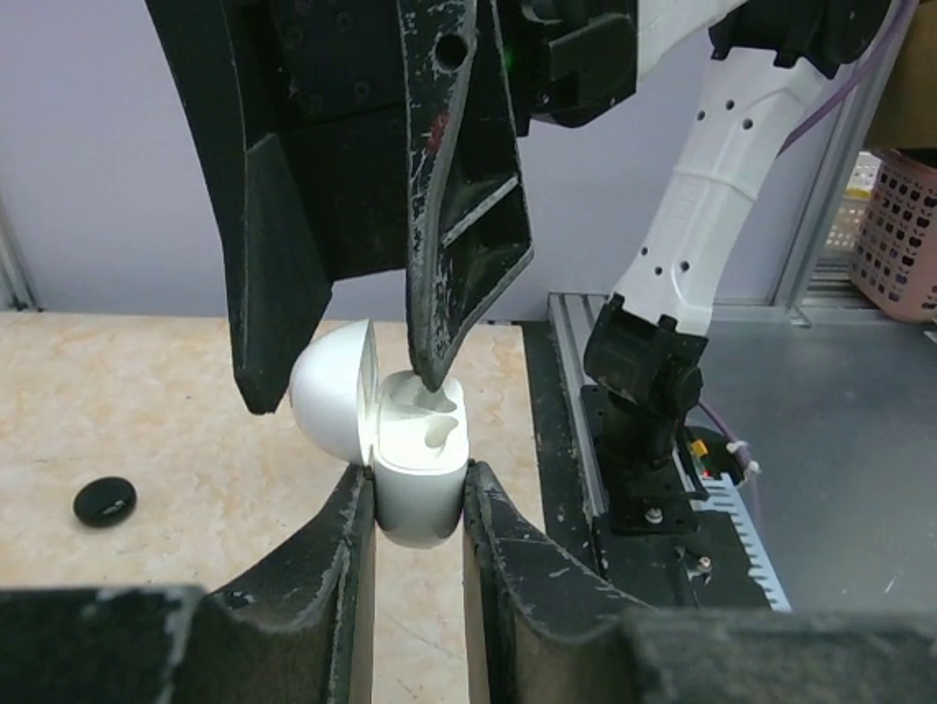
I'm about to grab the small black disc at (106, 500). How wide is it?
=> ~4.9 centimeters
Is the pink basket at (896, 206) or the white charging case at (420, 469) the nearer one?
=> The white charging case
How much distance separates the camera from the small black disc at (106, 500)?
=> ~52.9 centimeters
